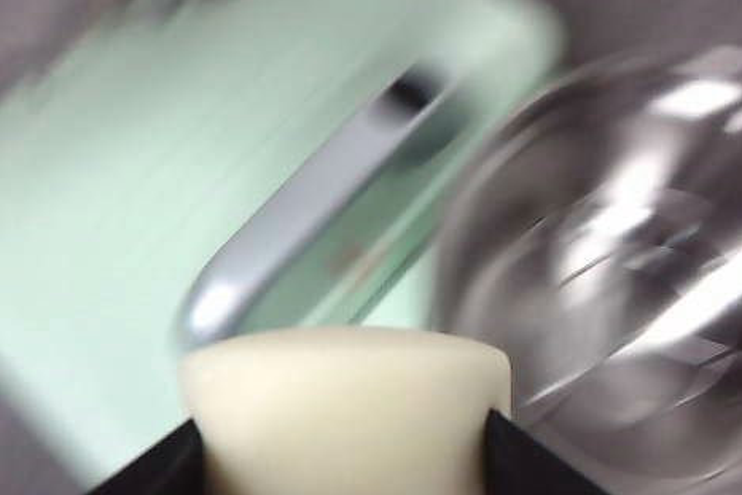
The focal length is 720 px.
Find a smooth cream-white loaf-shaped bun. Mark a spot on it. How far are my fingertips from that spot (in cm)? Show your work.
Where the fingertips would meet: at (347, 437), depth ≈ 12.3 cm
Smooth cream-white loaf-shaped bun: at (341, 433), depth ≈ 10.2 cm
Ahead = object depth - fingertip depth = 10.2 - 12.3 = -2.1 cm
Right of the fingertips ≈ -0.1 cm
Down from the fingertips ≈ -0.6 cm
Straight-line distance = √(ahead² + right² + down²) = √((-2.1)² + (-0.1)² + (-0.6)²) = 2.2 cm
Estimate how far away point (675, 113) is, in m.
0.245
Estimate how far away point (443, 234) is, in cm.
22.4
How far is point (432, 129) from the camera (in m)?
0.270
